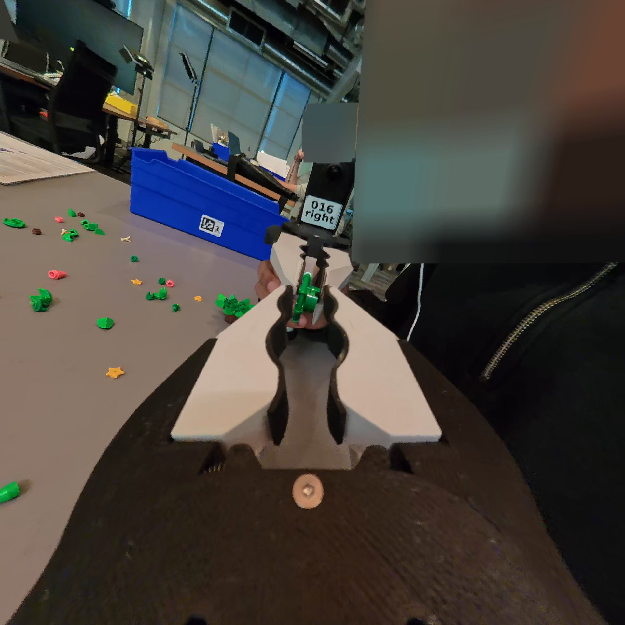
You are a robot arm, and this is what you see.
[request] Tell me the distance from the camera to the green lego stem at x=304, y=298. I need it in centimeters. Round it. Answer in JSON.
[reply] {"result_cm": 15}
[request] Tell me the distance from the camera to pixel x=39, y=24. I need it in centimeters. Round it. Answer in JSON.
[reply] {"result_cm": 387}
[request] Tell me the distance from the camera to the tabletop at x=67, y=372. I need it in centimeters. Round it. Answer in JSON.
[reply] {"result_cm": 18}
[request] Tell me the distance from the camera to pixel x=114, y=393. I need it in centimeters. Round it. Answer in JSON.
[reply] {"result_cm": 18}
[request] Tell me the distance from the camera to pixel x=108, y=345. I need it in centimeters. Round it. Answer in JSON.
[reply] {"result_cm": 21}
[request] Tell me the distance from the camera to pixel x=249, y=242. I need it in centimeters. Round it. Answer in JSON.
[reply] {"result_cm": 53}
